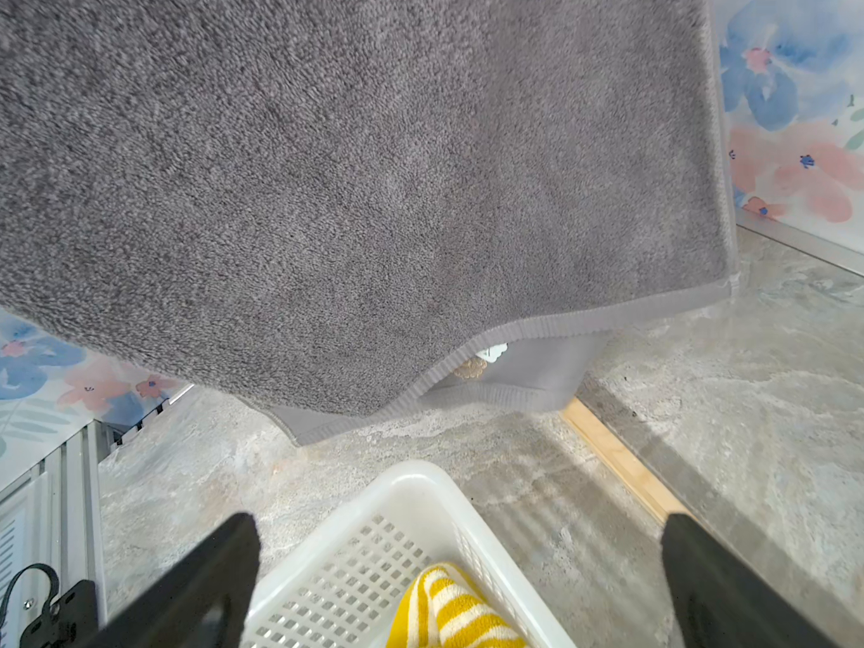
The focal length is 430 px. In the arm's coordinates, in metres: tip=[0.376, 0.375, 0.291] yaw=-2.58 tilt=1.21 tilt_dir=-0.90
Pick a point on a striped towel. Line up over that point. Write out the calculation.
Striped towel: at (448, 631)
Where the gripper would land: (559, 627)
Error right in the image ≈ -0.070 m
Error up in the image ≈ 0.003 m
Image right, in the arm's axes = (cos(yaw), sin(yaw)) = (cos(-2.58), sin(-2.58)) = (-0.846, -0.533)
Image up, in the arm's axes = (-sin(yaw), cos(yaw)) = (0.533, -0.846)
Move = error right × image right + error up × image up = -0.070 × (-0.846, -0.533) + 0.003 × (0.533, -0.846) = (0.061, 0.035) m
Goal = tip + move = (0.376, 0.375) + (0.061, 0.035) = (0.437, 0.410) m
Distance to move = √(0.061² + 0.035²) = 0.070 m
Already lined up (within 0.02 m)? 0.070 ≥ 0.02, so no
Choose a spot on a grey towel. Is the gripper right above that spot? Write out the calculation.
Grey towel: at (304, 153)
Where the gripper would land: (559, 627)
Error right in the image ≈ -0.059 m
Error up in the image ≈ 0.124 m
Image right, in the arm's axes = (cos(yaw), sin(yaw)) = (cos(-2.58), sin(-2.58)) = (-0.846, -0.533)
Image up, in the arm's axes = (-sin(yaw), cos(yaw)) = (0.533, -0.846)
Move = error right × image right + error up × image up = -0.059 × (-0.846, -0.533) + 0.124 × (0.533, -0.846) = (0.116, -0.073) m
Goal = tip + move = (0.376, 0.375) + (0.116, -0.073) = (0.492, 0.302) m
Distance to move = √(0.116² + (-0.073)²) = 0.137 m
Lined up (within 0.02 m)? 0.137 ≥ 0.02, so no
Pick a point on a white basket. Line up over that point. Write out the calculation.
White basket: at (325, 602)
Where the gripper would land: (559, 627)
Error right in the image ≈ -0.159 m
Error up in the image ≈ 0.020 m
Image right, in the arm's axes = (cos(yaw), sin(yaw)) = (cos(-2.58), sin(-2.58)) = (-0.846, -0.533)
Image up, in the arm's axes = (-sin(yaw), cos(yaw)) = (0.533, -0.846)
Move = error right × image right + error up × image up = -0.159 × (-0.846, -0.533) + 0.020 × (0.533, -0.846) = (0.145, 0.068) m
Goal = tip + move = (0.376, 0.375) + (0.145, 0.068) = (0.521, 0.443) m
Distance to move = √(0.145² + 0.068²) = 0.160 m
Already lined up (within 0.02 m)? 0.160 ≥ 0.02, so no
